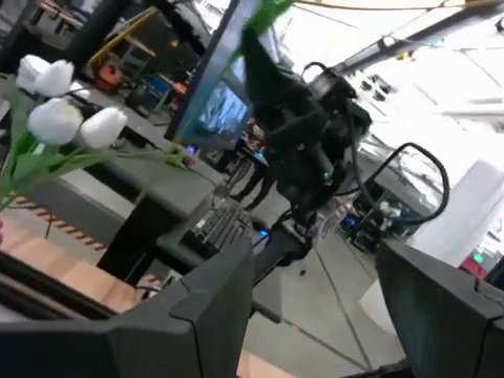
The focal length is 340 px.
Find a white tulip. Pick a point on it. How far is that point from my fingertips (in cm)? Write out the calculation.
Where the fingertips would meet: pixel (319, 251), depth ≈ 11.0 cm
White tulip: pixel (55, 119), depth ≈ 29.0 cm
Forward = object depth - fingertip depth = 29.0 - 11.0 = 18.0 cm
Right of the fingertips ≈ -21.0 cm
Down from the fingertips ≈ -8.2 cm
Straight-line distance = √(forward² + right² + down²) = √(18.0² + (-21.0)² + (-8.2)²) = 28.8 cm
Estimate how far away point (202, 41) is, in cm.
92.5
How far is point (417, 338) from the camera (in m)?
0.081
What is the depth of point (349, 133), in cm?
43.6
